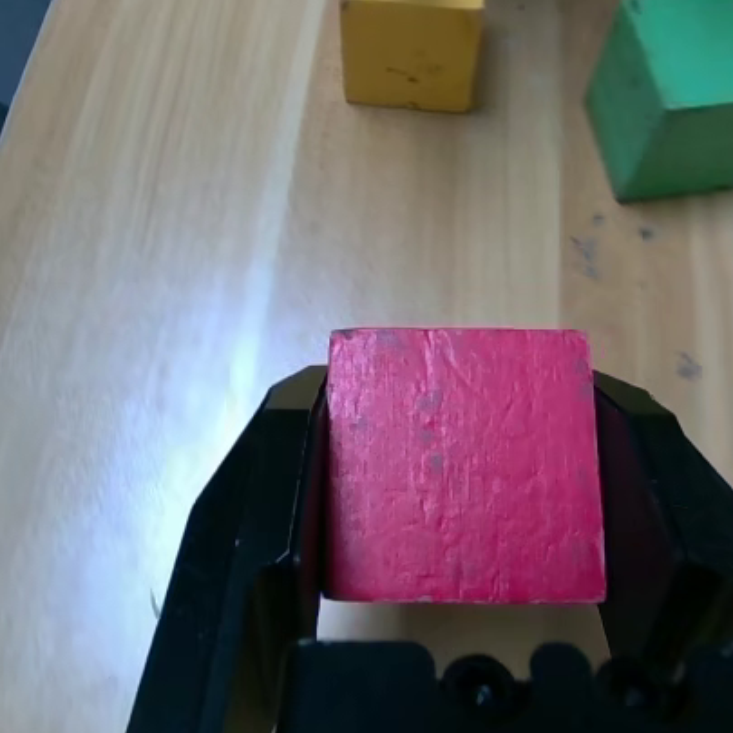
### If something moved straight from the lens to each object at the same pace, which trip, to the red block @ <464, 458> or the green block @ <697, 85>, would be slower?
The green block

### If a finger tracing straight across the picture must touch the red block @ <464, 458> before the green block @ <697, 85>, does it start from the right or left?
Left

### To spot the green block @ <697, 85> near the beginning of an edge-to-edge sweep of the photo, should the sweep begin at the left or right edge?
Right

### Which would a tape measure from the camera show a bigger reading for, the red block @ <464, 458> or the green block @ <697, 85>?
The green block

